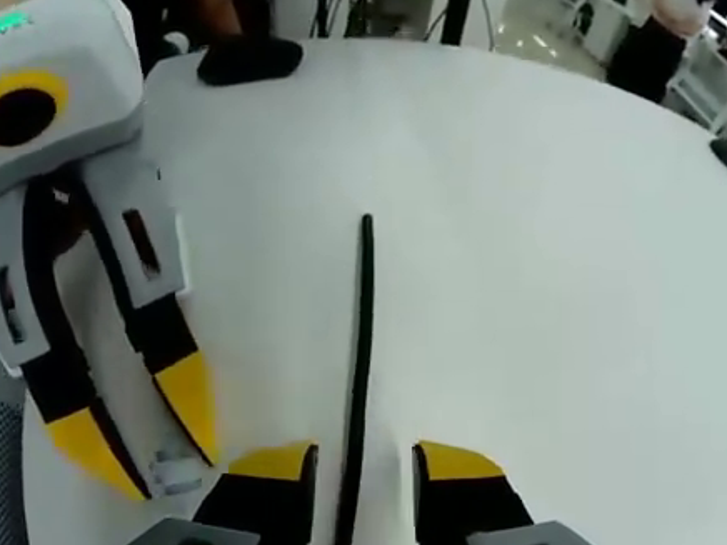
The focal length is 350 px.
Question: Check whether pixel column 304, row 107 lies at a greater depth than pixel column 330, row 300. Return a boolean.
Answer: true

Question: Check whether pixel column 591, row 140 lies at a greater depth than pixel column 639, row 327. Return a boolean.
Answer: true

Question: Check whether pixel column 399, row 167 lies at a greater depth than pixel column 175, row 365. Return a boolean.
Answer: true

